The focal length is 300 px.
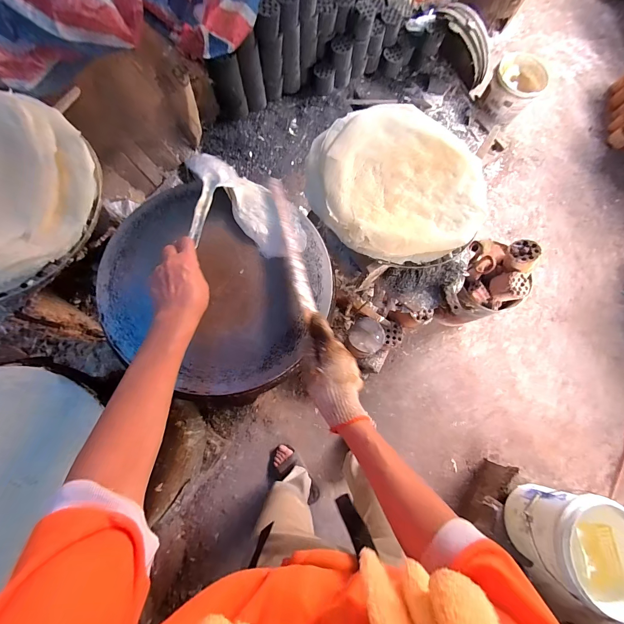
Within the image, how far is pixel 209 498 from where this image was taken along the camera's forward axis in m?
1.156

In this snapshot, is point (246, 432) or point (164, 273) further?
point (246, 432)

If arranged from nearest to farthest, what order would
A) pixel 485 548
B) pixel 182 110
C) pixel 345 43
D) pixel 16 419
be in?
pixel 485 548 → pixel 16 419 → pixel 182 110 → pixel 345 43

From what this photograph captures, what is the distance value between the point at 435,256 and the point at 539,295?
1.250 meters

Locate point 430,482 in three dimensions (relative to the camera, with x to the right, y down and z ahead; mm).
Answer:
(493, 709, 1246)

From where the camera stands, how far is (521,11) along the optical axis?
1.888 meters

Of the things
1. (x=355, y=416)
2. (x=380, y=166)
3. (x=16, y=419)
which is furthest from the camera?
(x=380, y=166)

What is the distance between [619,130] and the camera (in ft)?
5.506

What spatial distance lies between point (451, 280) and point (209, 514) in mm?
1192

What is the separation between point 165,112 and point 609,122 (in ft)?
7.886

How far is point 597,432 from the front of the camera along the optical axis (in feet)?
4.371

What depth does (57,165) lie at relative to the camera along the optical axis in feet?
1.628

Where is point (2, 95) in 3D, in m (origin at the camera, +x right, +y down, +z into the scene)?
(-0.534, -0.373, 0.517)

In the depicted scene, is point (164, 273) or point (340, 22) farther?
point (340, 22)

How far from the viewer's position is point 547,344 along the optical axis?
4.803 feet

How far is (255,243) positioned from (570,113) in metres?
2.313

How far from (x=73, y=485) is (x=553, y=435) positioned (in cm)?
172.5

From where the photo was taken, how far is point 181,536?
3.614 ft

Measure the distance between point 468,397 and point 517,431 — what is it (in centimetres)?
26.1

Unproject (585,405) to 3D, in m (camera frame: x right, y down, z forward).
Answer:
(1.242, 0.422, 1.362)

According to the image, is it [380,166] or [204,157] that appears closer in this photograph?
[204,157]

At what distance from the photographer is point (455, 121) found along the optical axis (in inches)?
60.17

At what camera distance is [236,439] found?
47.47 inches
